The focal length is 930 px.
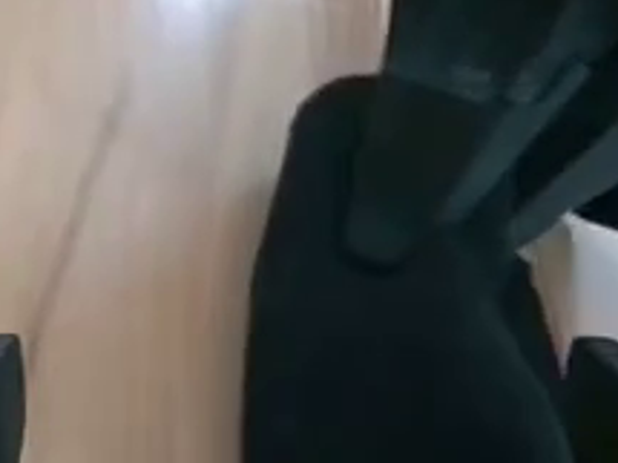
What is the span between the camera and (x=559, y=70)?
0.572 ft

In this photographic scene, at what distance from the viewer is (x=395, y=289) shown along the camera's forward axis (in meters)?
0.163

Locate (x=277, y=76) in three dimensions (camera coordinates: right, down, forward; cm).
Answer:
(-0.8, -3.8, 23.2)

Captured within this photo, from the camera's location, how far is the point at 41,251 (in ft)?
0.505

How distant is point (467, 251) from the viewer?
17.0 centimetres

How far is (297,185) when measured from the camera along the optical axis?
182mm

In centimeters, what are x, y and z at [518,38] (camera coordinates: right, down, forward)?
(3.7, -3.5, 17.2)

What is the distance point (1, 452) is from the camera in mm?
94

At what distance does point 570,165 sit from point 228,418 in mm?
86

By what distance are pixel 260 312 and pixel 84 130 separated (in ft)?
0.163

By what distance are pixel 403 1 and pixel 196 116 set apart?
2.01 inches

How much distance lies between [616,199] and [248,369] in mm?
117

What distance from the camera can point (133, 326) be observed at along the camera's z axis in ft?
0.512

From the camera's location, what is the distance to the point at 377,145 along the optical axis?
6.90 inches

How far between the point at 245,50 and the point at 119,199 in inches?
2.88

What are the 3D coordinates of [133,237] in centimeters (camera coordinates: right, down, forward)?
(-3.2, 0.1, 16.9)

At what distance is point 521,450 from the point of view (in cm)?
14.2
